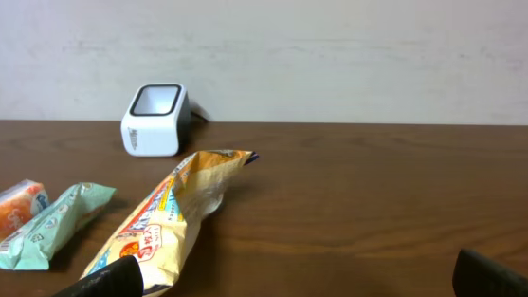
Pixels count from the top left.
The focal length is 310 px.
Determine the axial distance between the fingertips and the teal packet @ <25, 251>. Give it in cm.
around 15.5 cm

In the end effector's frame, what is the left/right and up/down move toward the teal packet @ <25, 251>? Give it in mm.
251 mm to the left, 118 mm down

